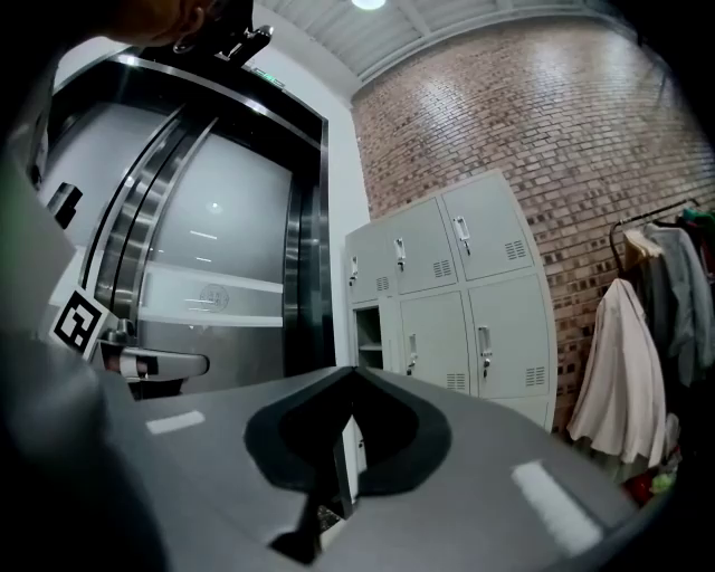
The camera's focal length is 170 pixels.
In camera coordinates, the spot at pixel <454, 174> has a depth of 40.6 in.
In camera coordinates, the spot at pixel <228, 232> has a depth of 27.7 in.
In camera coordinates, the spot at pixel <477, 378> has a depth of 18.6 in.
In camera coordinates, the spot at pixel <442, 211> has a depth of 26.1 in.
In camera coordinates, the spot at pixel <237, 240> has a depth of 28.9 in.
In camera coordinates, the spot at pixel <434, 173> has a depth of 44.8 in.
